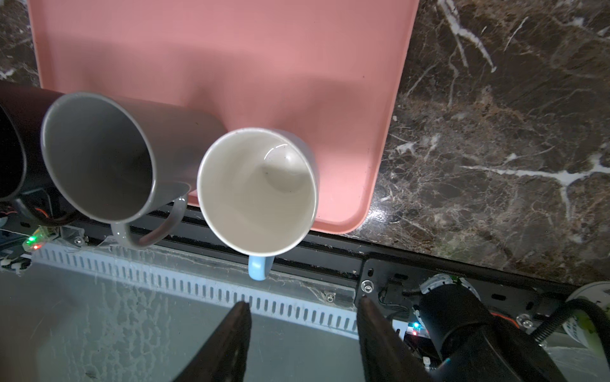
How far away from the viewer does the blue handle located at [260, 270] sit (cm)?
That's 17 cm.
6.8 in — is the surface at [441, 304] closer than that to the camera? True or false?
False.
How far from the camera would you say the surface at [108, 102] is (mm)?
Roughly 128 mm.
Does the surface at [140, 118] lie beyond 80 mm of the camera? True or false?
True.
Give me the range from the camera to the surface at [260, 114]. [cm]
Roughly 23 cm from the viewpoint.
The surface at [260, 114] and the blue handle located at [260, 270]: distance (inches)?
Straight line: 6 in.
